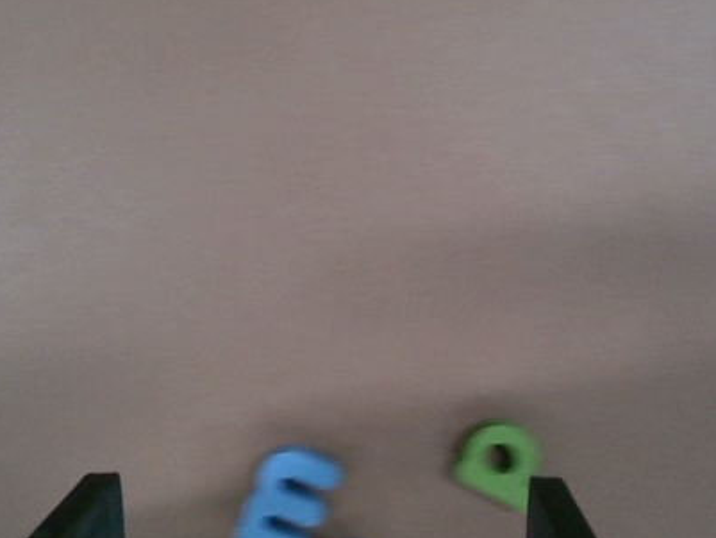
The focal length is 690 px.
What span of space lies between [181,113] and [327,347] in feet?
0.299

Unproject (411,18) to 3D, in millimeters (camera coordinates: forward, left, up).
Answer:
(229, -18, 84)

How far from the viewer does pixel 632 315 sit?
0.241 metres

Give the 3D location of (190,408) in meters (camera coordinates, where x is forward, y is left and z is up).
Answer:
(0.233, 0.056, -0.046)

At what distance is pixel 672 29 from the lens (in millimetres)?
235

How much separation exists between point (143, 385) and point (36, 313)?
1.64 inches

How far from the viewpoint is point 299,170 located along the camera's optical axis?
23.0 cm

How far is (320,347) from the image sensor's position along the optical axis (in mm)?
234

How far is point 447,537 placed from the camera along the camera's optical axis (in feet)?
0.793

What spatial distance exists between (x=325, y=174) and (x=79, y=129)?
0.081 meters

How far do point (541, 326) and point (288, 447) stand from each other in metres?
0.096

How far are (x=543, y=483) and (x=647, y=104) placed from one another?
15.0 cm

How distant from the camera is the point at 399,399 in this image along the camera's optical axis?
0.778 feet

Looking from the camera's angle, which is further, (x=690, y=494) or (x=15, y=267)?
(x=690, y=494)

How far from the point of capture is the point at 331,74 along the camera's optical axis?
8.99 inches

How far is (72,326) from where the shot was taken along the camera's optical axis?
22.8 centimetres

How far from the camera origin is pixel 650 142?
0.237 meters

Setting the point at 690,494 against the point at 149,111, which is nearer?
the point at 149,111

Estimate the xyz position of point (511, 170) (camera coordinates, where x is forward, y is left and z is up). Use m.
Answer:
(0.235, -0.052, 0.034)

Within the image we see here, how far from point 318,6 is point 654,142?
0.407 feet
